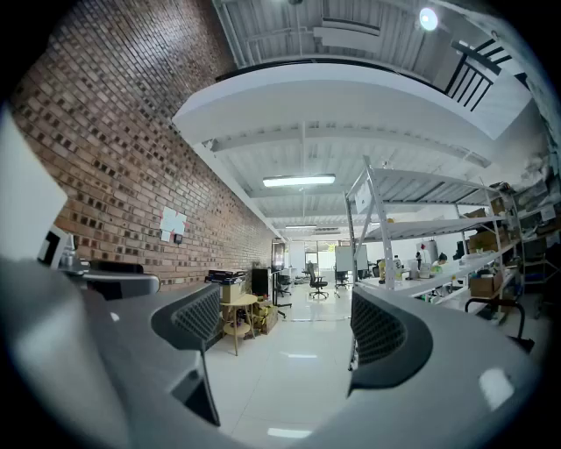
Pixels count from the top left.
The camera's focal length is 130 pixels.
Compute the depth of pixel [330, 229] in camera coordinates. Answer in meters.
4.955 m
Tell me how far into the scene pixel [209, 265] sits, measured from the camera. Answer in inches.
62.7 in
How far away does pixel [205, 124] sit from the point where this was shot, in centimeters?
106.5 cm
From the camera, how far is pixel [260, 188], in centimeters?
308.1 cm
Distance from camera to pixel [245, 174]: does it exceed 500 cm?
no
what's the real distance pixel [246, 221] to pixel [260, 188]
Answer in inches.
33.2 in
